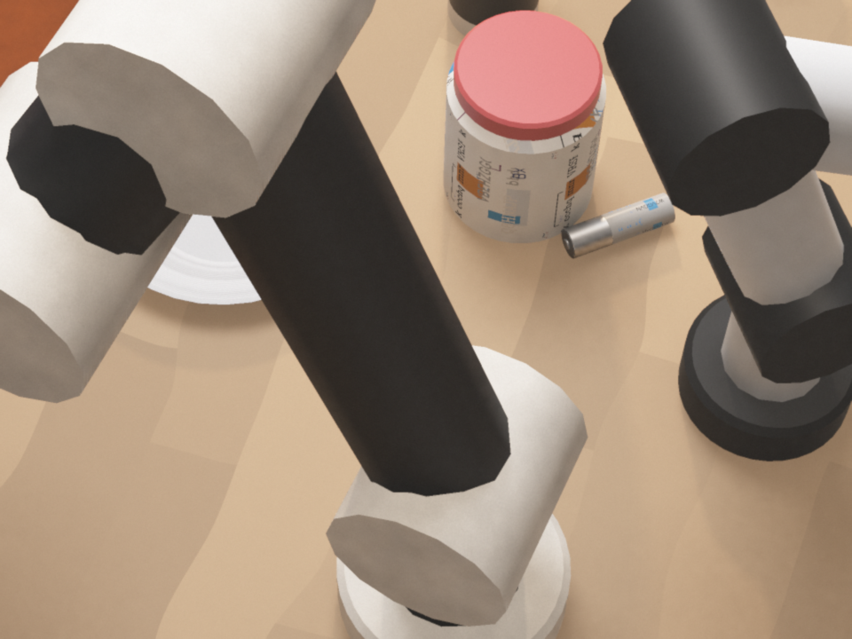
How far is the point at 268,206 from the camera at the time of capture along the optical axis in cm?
77.2

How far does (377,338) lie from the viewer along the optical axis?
2.739ft

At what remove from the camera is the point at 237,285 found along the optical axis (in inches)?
45.52

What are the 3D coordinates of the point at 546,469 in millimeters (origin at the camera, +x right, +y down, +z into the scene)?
(56, 70, 946)

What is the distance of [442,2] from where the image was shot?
128.2 centimetres

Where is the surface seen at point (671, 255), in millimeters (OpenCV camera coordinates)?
(142, -37, 1186)

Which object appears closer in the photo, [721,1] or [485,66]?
[721,1]

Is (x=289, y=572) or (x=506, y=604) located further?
(x=289, y=572)

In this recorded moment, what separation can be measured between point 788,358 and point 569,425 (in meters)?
0.135

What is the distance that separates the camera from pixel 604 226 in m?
1.174

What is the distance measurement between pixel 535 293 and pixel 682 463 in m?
0.133

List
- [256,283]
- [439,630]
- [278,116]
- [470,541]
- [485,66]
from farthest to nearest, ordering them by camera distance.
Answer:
1. [485,66]
2. [439,630]
3. [470,541]
4. [256,283]
5. [278,116]

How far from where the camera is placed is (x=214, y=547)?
42.77 inches

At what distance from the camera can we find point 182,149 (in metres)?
0.728

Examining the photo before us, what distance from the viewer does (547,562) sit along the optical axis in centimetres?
104.6

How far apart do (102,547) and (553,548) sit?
9.43 inches

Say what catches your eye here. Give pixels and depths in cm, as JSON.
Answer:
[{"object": "jar", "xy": [523, 126], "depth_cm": 109.3}]

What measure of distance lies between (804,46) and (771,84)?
4.6 cm
